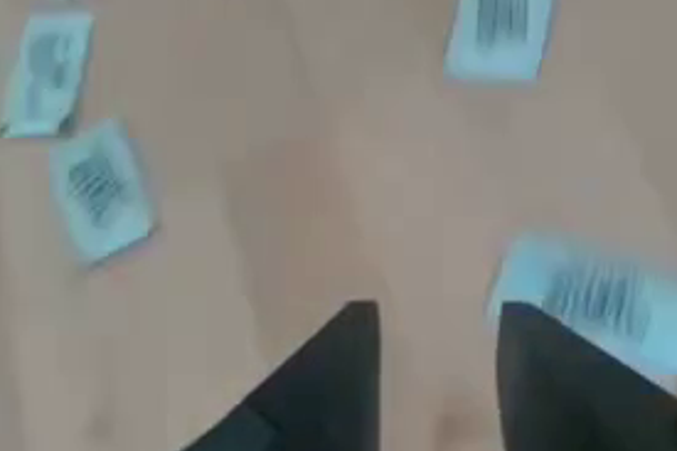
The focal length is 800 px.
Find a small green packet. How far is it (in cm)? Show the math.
Pixel: (99, 181)
Edges: (63, 210), (138, 173)
Span in the image = √((138 - 63)² + (210 - 173)²) = 84 px
Actual span ≈ 3.3 cm
Depth = focal length × actual span / span in the image = 800 × 3.3 / 84 = 31.4 cm
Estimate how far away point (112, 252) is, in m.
0.30
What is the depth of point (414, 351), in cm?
26.1
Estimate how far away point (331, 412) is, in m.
0.07
